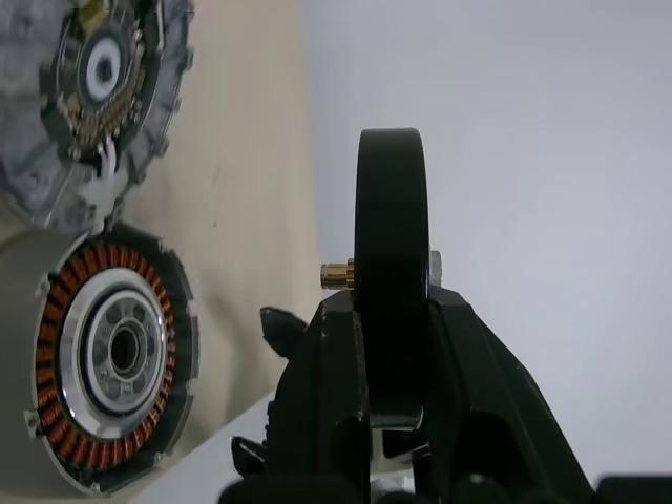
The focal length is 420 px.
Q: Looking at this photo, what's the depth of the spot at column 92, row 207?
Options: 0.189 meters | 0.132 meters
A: 0.132 meters
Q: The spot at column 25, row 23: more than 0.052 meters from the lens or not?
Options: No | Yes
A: Yes
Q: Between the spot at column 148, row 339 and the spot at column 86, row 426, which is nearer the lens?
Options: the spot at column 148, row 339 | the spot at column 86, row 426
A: the spot at column 86, row 426
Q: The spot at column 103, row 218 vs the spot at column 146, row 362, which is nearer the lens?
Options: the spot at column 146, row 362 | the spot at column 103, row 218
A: the spot at column 103, row 218
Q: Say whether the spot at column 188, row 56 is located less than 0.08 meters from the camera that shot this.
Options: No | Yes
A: No
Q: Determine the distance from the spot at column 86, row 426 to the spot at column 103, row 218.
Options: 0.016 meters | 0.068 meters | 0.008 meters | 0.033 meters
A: 0.068 meters
